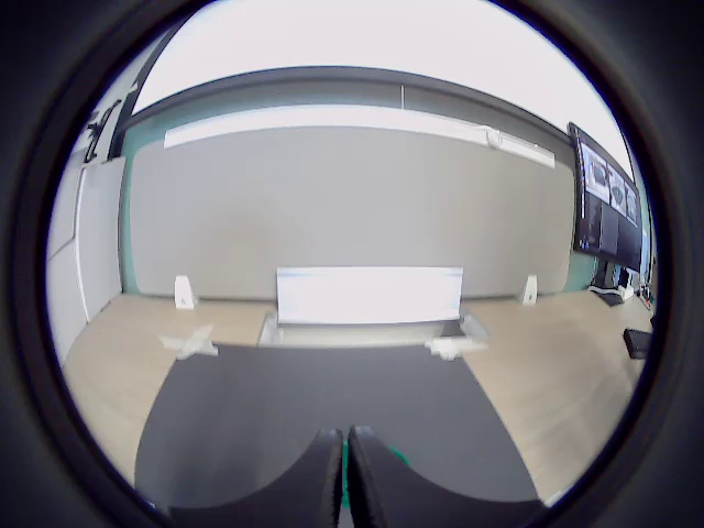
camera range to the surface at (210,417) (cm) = 24.7
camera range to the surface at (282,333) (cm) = 47.4
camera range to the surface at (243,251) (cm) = 47.8
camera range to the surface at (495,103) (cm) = 42.1
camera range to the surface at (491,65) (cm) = 37.8
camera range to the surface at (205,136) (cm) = 40.6
